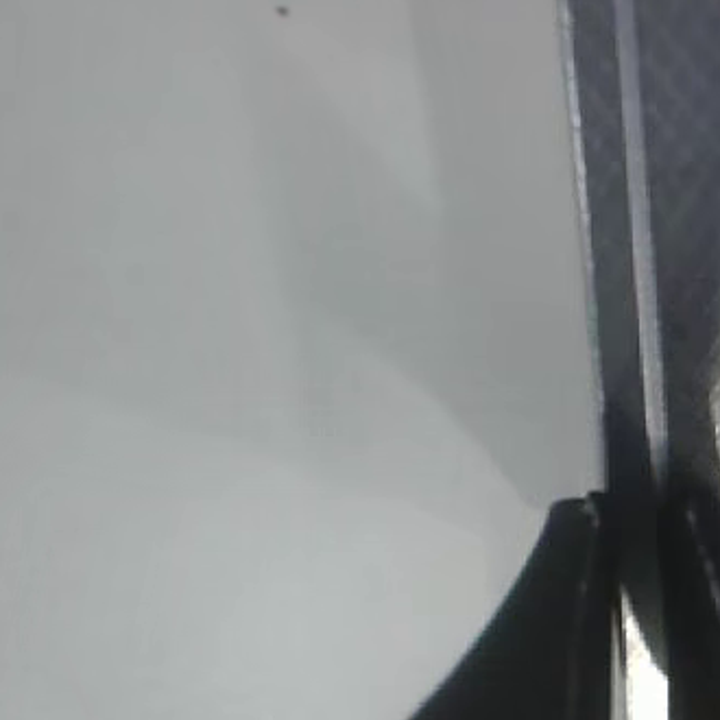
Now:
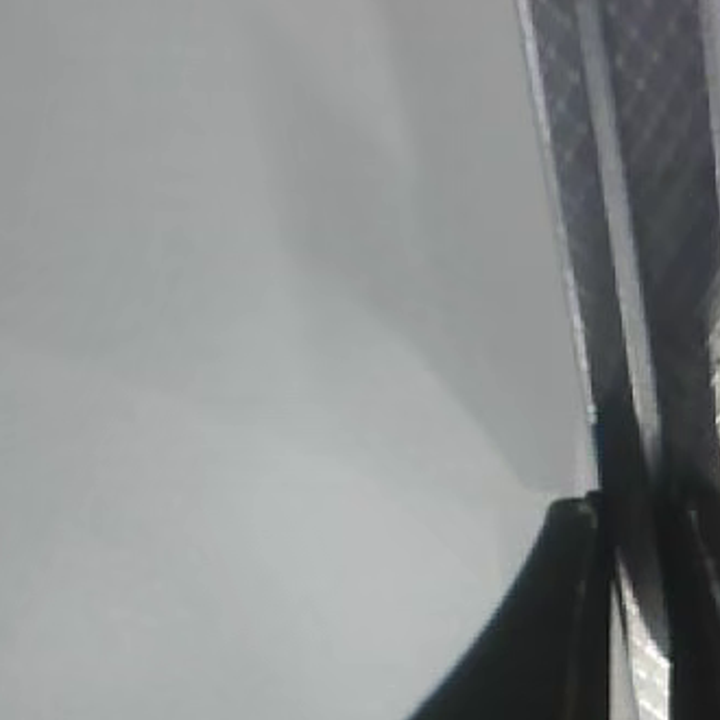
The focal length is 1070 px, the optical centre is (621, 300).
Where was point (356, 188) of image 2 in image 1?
[357, 324]
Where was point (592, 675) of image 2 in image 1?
on the gripper
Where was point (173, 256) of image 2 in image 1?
[180, 385]
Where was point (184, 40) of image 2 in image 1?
[205, 188]
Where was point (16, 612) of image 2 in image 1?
out of view
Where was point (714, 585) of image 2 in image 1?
on the gripper
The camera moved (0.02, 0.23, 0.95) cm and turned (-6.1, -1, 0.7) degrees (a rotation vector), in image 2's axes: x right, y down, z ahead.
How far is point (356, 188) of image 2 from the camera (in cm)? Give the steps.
Same point in image 1: (357, 324)
Lens distortion: small
With the camera's turn undone = (357, 324) rotated by (6.1, 1, -0.7) degrees = (376, 213)
Parallax in y = 213 - 188 = 25 px
Pixels from centre = 213 - 300 = -87 px
Depth = (focal length * move down - pixels from centre * move ahead) / parallax = (1070 * 0.23 - (-87) * 0.95) / 25 = (246.1 - (-82.65)) / 25 = 328.75 / 25 = 13.2 cm
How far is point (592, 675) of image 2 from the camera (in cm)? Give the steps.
Same point in image 1: it moves with the camera, so can't triangulate
Depth: about 8.3 cm
